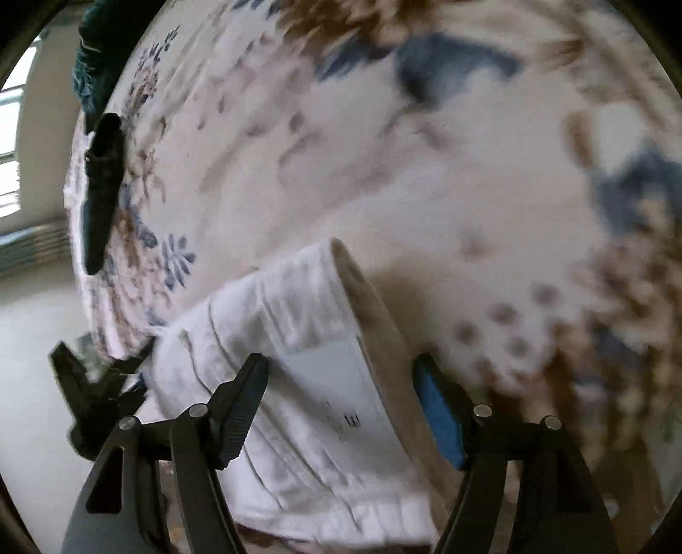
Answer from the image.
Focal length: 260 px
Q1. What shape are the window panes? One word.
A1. Rectangular

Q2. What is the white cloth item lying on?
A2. a floral bedspread

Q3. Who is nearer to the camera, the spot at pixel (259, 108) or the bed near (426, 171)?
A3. the bed near (426, 171)

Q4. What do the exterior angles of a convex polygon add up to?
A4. Taking one at each vertex, they add up to 360 degrees.

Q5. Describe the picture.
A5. A wide-angle wrist view shows black gripper fingers near a white folded cloth item on a floral-patterned bedspread, with dark items and a window in the background.

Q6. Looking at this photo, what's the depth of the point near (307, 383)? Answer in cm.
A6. 11.3 centimetres

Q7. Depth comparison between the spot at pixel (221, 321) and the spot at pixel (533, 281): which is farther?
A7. the spot at pixel (221, 321)

